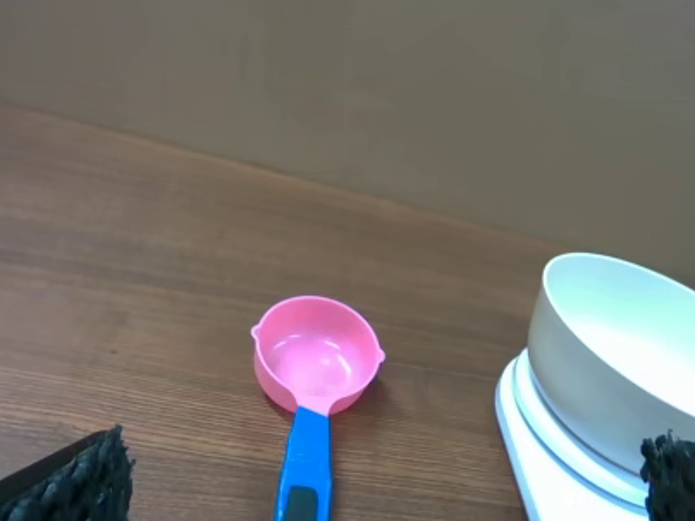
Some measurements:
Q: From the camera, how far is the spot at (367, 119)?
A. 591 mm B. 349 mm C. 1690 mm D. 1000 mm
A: A. 591 mm
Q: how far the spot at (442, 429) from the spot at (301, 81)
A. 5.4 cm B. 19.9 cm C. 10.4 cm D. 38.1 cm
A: D. 38.1 cm
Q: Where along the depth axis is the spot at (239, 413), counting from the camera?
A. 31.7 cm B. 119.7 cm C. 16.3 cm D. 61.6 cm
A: A. 31.7 cm
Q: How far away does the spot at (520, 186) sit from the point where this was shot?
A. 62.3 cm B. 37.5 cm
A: A. 62.3 cm
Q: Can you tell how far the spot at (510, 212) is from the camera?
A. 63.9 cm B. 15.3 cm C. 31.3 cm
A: A. 63.9 cm
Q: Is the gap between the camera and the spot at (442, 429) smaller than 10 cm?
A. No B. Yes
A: A. No
